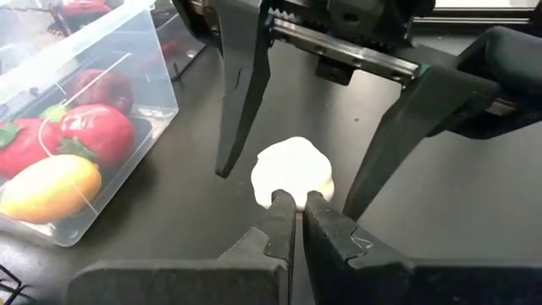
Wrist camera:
Give the depth of pixel [406, 172] relative to the camera.
[1] 17.3 inches [2] 11.0 inches
2

Give the depth of pixel [370, 185] relative to the camera.
[1] 2.8 inches [2] 4.7 inches [3] 1.6 inches
2

Give the depth of pixel [93, 93] relative to the camera.
[1] 16.1 inches [2] 27.8 inches [3] 5.4 inches [4] 9.3 inches
4

Give the depth of pixel [49, 242] relative to the camera.
[1] 6.2 inches [2] 25.4 inches [3] 9.9 inches [4] 15.9 inches
3

